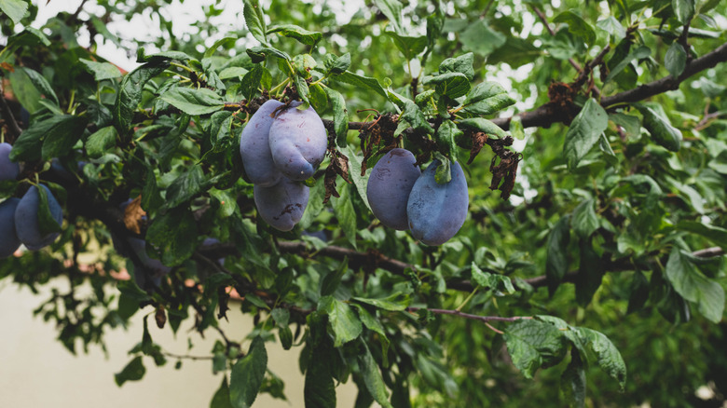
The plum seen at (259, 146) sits 0.419 meters from the camera.
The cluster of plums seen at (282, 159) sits 0.403 meters from the camera.
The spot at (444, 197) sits 0.429 meters from the camera.
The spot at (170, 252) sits 0.580 meters from the camera.
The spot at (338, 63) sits 0.428 meters from the camera.
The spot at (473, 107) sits 0.433 meters from the camera.
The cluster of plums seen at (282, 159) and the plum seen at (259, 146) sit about 0.025 meters from each other.
